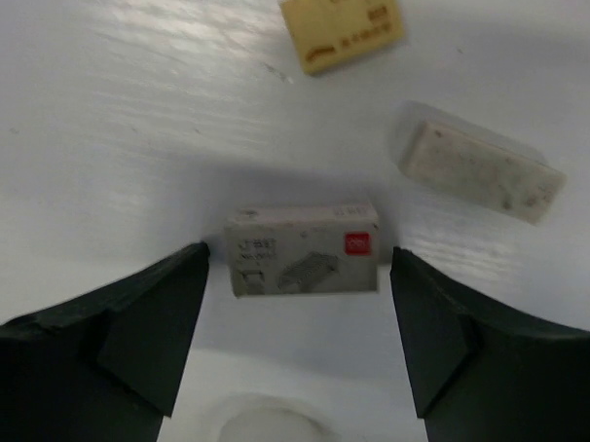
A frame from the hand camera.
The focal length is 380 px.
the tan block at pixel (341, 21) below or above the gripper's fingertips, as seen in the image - Above
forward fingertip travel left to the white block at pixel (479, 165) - 0.5 inches
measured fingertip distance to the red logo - 1.1 inches
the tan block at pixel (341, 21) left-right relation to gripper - Right
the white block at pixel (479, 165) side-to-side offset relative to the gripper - 2.5 inches to the right
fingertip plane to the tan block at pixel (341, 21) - 1.2 inches
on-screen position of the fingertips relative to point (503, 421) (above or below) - Above
